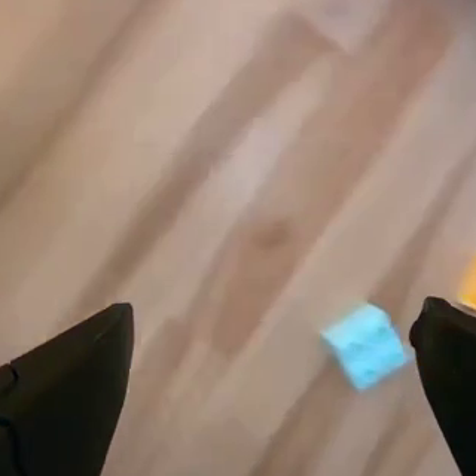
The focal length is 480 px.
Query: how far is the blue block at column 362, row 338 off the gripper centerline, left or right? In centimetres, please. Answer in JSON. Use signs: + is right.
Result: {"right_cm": 5.8}
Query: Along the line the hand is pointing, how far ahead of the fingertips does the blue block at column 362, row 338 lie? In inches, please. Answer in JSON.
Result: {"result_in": 4.6}
